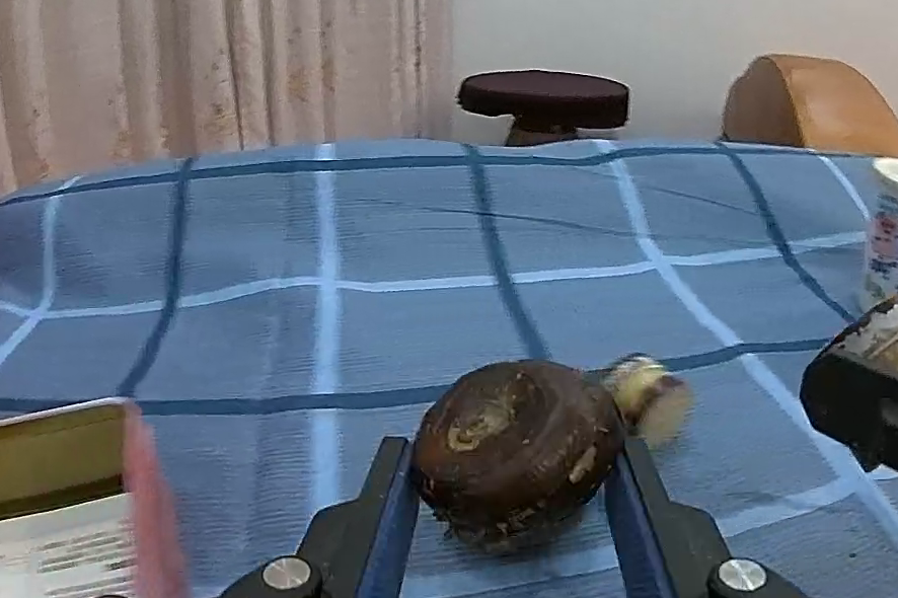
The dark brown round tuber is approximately 0.037 meters in width.
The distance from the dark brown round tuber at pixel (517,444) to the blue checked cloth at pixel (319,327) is 0.235 meters.
